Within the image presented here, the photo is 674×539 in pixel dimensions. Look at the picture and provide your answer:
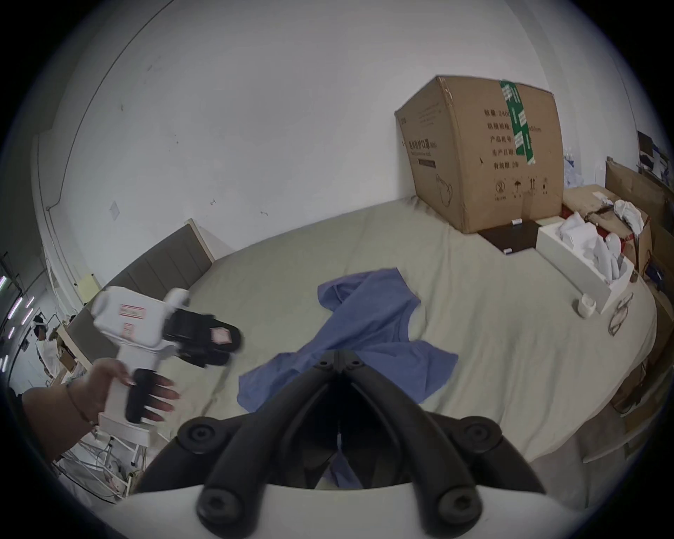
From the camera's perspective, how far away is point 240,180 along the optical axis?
42.14 inches

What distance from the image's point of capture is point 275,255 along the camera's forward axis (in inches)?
36.09

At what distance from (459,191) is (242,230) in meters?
1.266

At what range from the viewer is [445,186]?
60.1cm

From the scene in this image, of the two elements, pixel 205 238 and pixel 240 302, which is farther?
pixel 205 238

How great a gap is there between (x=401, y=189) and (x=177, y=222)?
5.404ft

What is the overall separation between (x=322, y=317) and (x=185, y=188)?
1409 millimetres

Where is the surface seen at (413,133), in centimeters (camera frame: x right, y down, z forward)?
(34.6, -61.9, 72.7)

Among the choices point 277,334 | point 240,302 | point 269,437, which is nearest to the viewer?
point 269,437

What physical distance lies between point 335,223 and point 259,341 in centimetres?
74.1

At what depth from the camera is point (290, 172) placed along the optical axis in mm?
1045

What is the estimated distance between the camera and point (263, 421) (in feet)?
0.165

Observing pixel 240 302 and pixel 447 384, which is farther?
pixel 240 302

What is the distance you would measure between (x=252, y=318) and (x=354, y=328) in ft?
1.100

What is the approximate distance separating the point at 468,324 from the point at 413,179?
96.3 cm

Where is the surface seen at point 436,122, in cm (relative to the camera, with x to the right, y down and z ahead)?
(31.6, -46.8, 46.7)

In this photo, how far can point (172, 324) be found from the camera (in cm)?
18.2

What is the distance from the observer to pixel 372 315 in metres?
0.374

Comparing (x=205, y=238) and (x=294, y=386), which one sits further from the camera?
(x=205, y=238)

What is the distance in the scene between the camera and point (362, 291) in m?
0.435

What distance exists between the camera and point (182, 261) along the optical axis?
1.058 metres

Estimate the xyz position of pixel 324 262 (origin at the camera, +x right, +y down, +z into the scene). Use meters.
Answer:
(-0.044, -0.024, 0.691)

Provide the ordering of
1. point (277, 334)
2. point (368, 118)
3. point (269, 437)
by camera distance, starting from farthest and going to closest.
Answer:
point (368, 118), point (277, 334), point (269, 437)
